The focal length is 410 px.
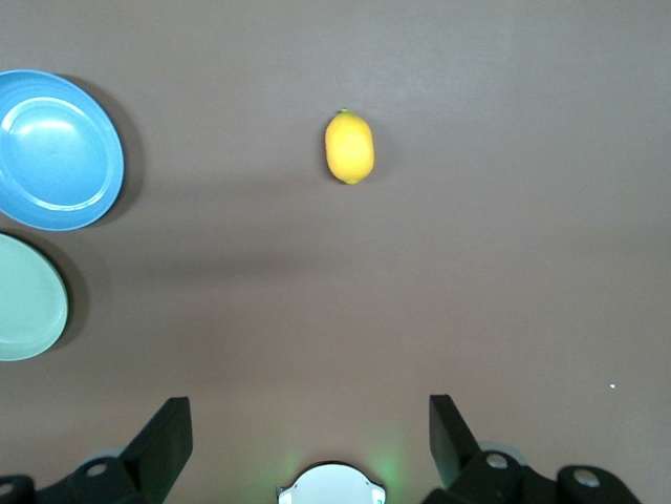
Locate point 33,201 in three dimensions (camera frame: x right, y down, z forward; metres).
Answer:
(-0.405, -0.070, 0.533)

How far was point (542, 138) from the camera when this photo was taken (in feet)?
1.776

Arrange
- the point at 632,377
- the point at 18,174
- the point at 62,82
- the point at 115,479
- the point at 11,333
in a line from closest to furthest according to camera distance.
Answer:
the point at 115,479
the point at 62,82
the point at 18,174
the point at 11,333
the point at 632,377

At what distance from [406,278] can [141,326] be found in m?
0.401

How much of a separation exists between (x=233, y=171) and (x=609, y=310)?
1.959ft

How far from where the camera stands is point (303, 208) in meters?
0.560

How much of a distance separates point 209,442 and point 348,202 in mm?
459

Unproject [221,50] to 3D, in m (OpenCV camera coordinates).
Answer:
(-0.144, -0.251, 0.500)

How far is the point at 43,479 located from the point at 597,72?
41.09 inches

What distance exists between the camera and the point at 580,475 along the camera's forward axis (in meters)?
0.096

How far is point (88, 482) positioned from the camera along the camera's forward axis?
3.86 inches

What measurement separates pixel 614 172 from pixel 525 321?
0.805 feet

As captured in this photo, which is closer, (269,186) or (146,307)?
(269,186)

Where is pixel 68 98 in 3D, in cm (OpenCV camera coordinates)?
(-33.5, -19.3, 49.9)

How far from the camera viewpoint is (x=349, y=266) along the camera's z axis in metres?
0.586

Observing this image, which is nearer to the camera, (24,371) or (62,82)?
(62,82)

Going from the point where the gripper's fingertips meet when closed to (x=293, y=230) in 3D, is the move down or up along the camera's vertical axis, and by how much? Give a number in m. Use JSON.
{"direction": "up", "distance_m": 0.092}

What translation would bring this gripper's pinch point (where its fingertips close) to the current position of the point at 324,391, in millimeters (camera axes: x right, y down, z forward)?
(-11, 158, 480)

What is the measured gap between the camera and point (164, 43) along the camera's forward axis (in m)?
0.495

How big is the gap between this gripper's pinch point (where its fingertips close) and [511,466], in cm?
8.3

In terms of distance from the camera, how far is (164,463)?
125 mm

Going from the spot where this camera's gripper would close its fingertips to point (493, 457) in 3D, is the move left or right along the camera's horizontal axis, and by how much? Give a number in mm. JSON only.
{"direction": "right", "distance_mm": 52}

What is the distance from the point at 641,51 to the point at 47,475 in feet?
3.572

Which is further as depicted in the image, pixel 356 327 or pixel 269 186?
pixel 356 327

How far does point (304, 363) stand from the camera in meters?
0.629

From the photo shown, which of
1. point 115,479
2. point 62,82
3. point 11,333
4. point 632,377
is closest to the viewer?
point 115,479

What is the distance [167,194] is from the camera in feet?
1.800
